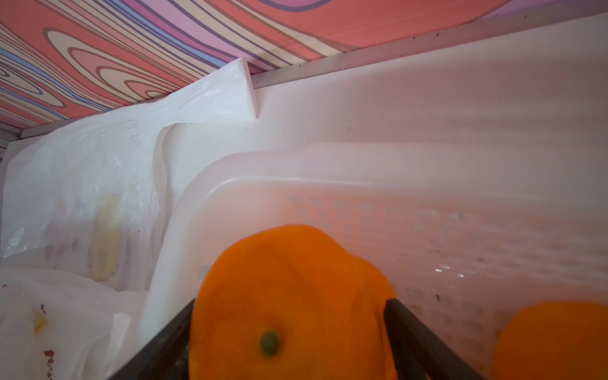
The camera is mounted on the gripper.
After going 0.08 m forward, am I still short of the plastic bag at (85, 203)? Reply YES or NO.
YES

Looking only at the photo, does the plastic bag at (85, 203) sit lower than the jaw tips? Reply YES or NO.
NO

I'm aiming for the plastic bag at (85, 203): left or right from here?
left

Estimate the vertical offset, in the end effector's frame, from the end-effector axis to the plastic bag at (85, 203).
down 0.062 m

